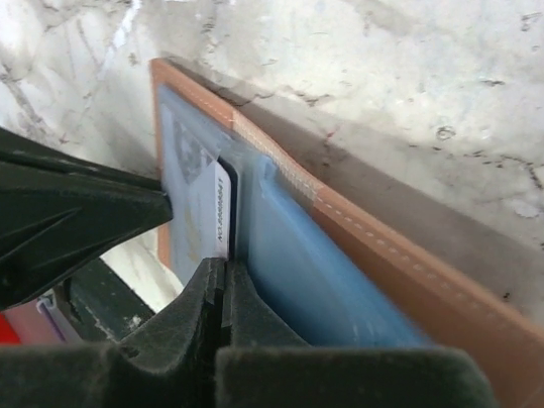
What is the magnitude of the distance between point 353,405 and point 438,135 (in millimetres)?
87

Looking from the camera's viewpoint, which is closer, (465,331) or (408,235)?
(465,331)

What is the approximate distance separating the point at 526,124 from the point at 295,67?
0.06 meters

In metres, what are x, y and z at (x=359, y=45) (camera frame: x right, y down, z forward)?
(0.022, -0.039, 0.112)

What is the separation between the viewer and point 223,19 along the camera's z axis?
14.1 cm

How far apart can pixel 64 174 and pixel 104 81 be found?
0.07 meters

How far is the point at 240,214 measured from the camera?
13.7 cm

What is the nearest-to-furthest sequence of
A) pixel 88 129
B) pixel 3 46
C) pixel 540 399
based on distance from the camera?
pixel 540 399
pixel 88 129
pixel 3 46

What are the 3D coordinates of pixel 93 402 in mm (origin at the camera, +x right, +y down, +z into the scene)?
(-13, 14, 30)

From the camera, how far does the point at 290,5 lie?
12.2 cm

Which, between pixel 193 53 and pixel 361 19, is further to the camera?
pixel 193 53

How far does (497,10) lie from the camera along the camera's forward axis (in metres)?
0.09

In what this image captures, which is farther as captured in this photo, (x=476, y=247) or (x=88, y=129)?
(x=88, y=129)

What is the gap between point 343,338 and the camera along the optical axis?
107mm

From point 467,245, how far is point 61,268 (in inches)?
6.03

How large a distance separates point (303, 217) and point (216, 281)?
0.095 ft

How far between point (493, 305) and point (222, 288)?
0.06 metres

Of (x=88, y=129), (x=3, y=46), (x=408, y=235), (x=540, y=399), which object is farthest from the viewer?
(x=3, y=46)

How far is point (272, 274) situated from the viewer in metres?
0.13

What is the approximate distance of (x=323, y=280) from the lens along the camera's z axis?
11.1cm

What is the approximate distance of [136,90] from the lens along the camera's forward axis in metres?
0.19

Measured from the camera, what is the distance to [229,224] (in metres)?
0.14

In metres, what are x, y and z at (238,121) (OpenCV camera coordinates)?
(-0.011, -0.025, 0.136)
